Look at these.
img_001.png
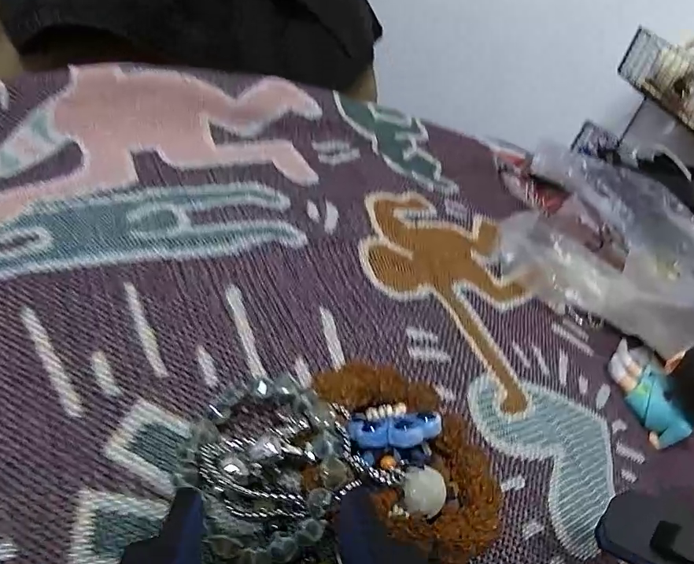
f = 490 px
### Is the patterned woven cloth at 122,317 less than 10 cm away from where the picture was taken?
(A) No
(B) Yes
(A) No

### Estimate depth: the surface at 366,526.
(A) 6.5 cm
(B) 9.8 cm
(B) 9.8 cm

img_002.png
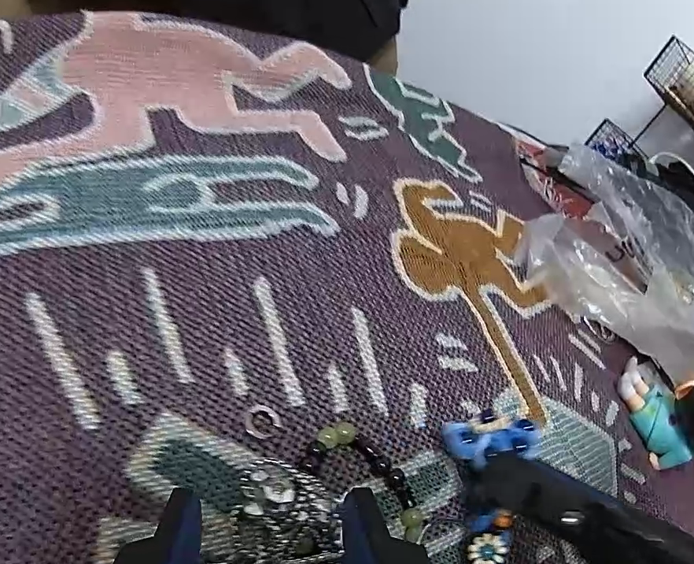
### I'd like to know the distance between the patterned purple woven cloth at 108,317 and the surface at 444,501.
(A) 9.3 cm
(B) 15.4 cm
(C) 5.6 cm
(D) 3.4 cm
(B) 15.4 cm

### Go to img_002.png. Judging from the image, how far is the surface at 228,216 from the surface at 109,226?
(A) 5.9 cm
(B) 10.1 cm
(A) 5.9 cm

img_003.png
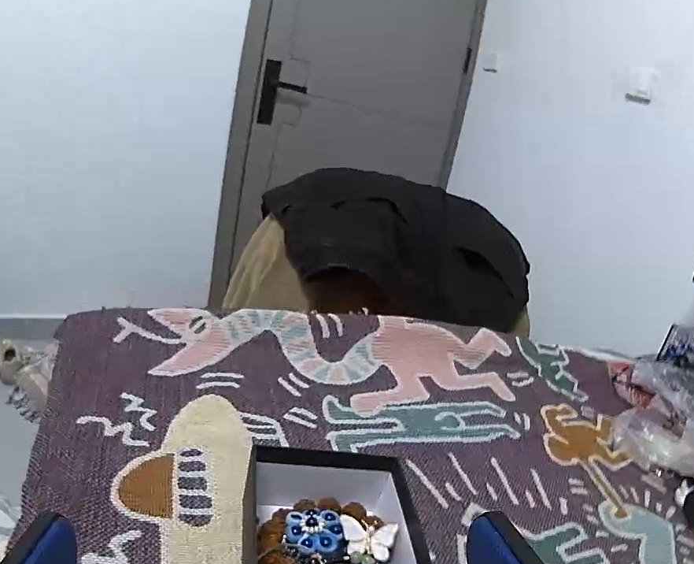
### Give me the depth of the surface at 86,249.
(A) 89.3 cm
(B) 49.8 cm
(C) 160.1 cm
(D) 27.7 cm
(C) 160.1 cm

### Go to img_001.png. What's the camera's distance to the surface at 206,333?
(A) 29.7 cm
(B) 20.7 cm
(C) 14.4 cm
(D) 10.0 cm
(B) 20.7 cm

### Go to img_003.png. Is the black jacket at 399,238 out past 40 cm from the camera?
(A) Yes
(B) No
(A) Yes

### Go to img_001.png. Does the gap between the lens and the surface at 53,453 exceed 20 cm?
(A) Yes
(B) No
(B) No

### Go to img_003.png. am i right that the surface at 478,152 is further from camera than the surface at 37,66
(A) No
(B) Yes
(B) Yes

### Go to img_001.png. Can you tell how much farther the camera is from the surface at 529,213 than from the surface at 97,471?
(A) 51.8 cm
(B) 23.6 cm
(B) 23.6 cm

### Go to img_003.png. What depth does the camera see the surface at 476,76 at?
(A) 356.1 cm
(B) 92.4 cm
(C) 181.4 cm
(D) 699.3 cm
(C) 181.4 cm

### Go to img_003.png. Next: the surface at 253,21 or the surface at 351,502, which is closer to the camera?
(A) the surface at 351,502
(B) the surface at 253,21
(A) the surface at 351,502

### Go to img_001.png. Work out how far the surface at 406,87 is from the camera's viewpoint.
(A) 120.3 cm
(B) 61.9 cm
(A) 120.3 cm

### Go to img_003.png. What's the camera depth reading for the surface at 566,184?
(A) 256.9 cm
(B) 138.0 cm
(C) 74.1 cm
(B) 138.0 cm

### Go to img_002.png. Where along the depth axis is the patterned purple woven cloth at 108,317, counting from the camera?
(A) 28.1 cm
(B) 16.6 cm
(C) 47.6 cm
(B) 16.6 cm

